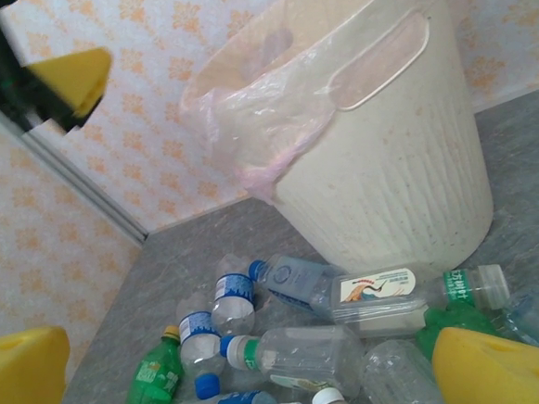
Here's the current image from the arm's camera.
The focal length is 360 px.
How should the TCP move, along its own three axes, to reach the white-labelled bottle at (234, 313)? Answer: The hand-frame displacement from the fingertips to the white-labelled bottle at (234, 313) is 2.4cm to the left, 27.5cm down and 31.7cm forward.
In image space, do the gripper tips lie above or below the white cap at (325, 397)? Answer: In the picture, the gripper tips are above the white cap at (325, 397).
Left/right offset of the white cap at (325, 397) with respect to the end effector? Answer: 6.9cm to the right, approximately.
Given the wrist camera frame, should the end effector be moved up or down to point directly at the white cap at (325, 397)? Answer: Head down to aim at the white cap at (325, 397).
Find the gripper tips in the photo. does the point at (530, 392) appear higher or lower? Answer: In the photo, the point at (530, 392) appears lower than the gripper tips.
